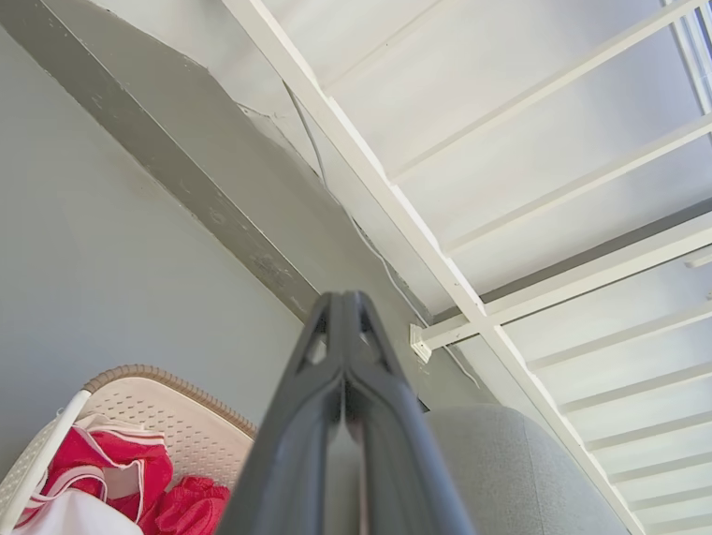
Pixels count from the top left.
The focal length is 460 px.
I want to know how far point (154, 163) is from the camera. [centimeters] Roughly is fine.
I'd say 69 cm.
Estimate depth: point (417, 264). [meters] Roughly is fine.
Maybe 1.14 m.
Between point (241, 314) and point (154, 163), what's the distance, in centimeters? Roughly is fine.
About 27 cm.
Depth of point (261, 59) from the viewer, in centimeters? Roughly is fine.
About 85 cm from the camera.
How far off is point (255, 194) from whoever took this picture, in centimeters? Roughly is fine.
Estimated at 79 cm.
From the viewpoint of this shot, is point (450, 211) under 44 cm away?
no
